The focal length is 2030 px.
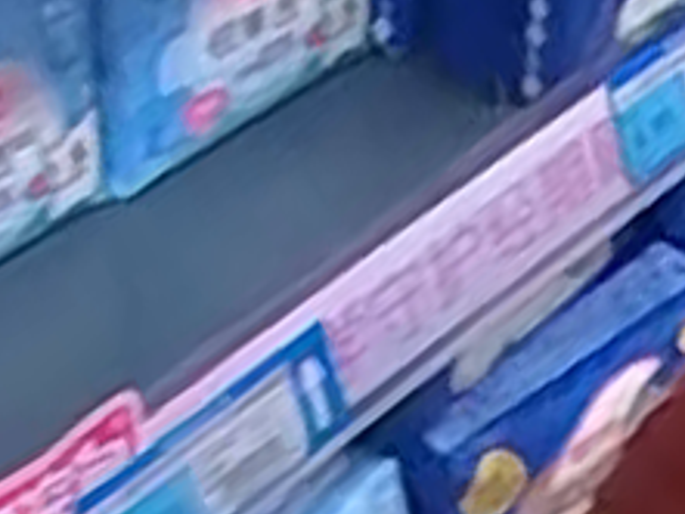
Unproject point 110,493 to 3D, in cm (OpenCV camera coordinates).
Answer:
(-6.3, 6.4, 54.6)

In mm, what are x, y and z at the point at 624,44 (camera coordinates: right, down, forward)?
(91, -69, 662)

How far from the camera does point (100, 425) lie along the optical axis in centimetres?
53.4

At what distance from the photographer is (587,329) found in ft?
2.642

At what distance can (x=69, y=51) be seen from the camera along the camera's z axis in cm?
57.4

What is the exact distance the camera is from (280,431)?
587 millimetres

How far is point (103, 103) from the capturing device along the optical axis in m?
0.597

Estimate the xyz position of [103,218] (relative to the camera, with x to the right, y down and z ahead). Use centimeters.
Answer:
(-7.4, -1.2, 62.6)

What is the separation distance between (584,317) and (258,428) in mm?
255

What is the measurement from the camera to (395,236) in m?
0.606

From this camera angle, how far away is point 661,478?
1.616ft

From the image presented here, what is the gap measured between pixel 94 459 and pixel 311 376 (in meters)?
0.081

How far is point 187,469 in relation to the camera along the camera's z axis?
1.851ft

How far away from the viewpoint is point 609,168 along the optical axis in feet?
2.214
